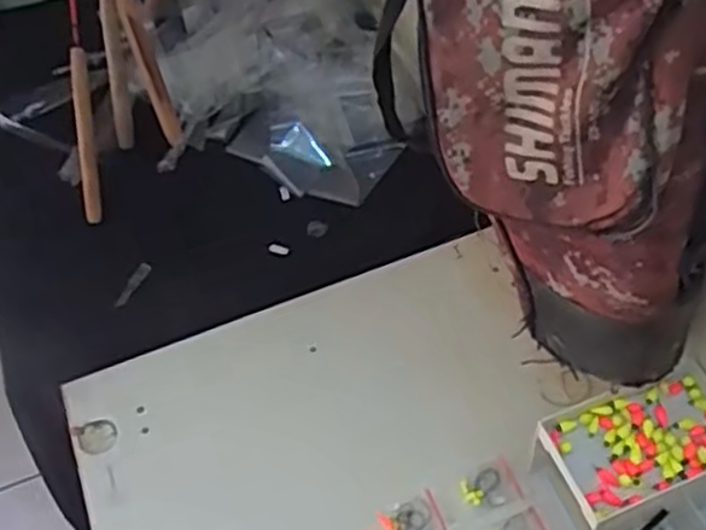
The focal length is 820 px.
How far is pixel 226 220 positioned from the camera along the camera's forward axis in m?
0.871

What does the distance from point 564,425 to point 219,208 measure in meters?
0.435

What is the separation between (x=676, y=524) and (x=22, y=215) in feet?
2.340

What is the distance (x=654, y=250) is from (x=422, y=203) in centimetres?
38.3

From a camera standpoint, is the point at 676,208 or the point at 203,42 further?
the point at 203,42

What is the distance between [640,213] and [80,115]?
59.6 cm

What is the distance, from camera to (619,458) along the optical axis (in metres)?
0.618

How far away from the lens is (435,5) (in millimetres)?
449

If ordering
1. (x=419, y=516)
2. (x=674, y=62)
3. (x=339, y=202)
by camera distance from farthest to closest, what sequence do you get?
(x=339, y=202)
(x=419, y=516)
(x=674, y=62)

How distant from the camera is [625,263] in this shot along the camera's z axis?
52.5cm

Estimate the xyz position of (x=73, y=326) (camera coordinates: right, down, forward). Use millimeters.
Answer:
(-274, 61, 825)

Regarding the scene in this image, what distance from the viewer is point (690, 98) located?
429mm

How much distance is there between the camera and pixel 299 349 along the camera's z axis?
806 mm

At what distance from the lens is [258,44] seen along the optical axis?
973 mm

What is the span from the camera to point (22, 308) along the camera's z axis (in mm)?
858

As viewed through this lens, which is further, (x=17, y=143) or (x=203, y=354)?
(x=17, y=143)

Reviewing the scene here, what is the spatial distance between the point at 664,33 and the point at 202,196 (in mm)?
592

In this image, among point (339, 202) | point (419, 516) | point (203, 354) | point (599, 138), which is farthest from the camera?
point (339, 202)

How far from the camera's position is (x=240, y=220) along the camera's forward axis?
87.1cm

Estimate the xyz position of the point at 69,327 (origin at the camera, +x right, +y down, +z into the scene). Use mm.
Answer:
(-278, 62, 826)

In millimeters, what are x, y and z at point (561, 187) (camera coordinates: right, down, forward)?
(128, -47, 498)

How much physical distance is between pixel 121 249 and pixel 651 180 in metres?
0.584

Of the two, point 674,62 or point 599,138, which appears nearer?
point 674,62
